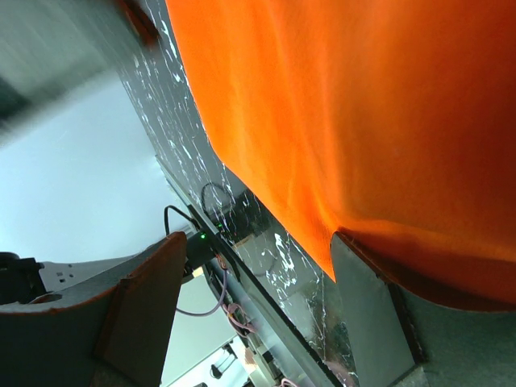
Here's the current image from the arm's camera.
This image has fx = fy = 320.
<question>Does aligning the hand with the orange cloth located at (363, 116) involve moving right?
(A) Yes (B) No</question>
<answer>A</answer>
